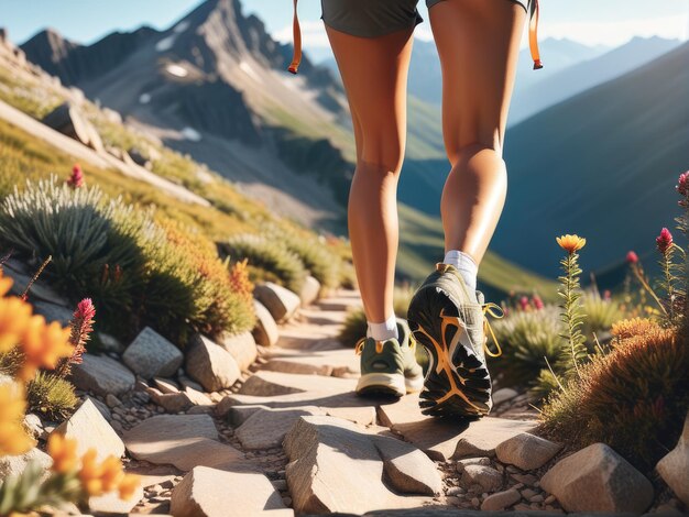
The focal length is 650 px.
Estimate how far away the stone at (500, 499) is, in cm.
214.8
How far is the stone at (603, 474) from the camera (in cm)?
195.2
